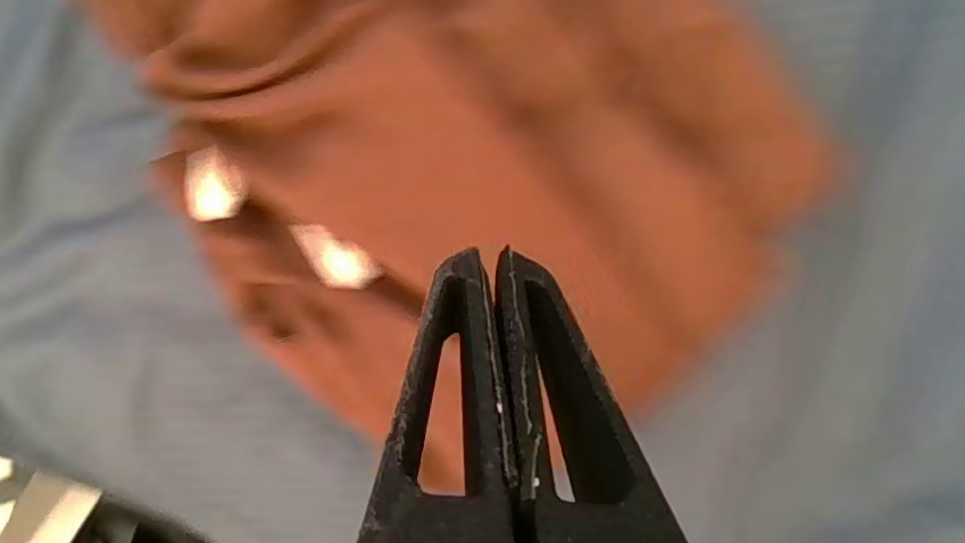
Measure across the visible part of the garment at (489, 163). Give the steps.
Physical size ≈ 27.9 cm
Opposite edges: (157, 163), (831, 163)
Size in pixels = 831 − 157 = 674 px
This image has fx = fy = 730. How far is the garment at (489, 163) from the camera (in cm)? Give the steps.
Depth = focal length × physical size ÷ size in pixels = 730 × 27.9 ÷ 674 = 30.2 cm
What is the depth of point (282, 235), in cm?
30.3
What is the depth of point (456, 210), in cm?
28.0
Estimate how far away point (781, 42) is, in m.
0.285
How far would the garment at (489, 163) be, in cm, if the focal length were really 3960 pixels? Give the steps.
Depth = focal length × physical size ÷ size in pixels = 3960 × 27.9 ÷ 674 = 163.9 cm
